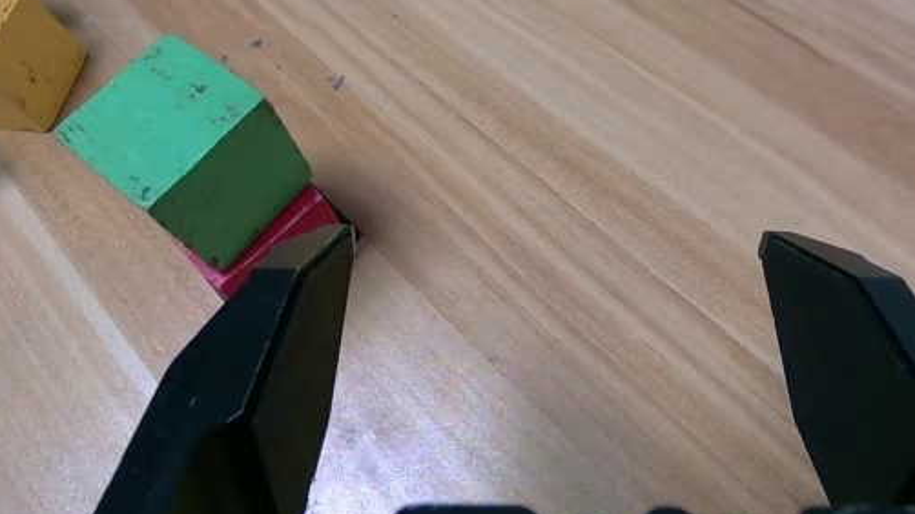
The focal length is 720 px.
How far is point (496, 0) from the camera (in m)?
0.287
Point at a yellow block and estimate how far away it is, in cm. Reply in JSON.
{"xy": [2, 64], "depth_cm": 25.6}
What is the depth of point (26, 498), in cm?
21.3
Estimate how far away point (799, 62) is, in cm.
25.8
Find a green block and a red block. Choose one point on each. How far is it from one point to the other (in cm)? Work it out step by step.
Green block: at (181, 135), depth ≈ 17.3 cm
Red block: at (310, 210), depth ≈ 20.8 cm
Difference across the image ≈ 2.9 cm
Depth difference = 20.8 - 17.3 = 3.5 cm
Distance = sqrt(difference across the image^2 + depth difference^2) = sqrt(2.9^2 + 3.5^2) = 4.5 cm
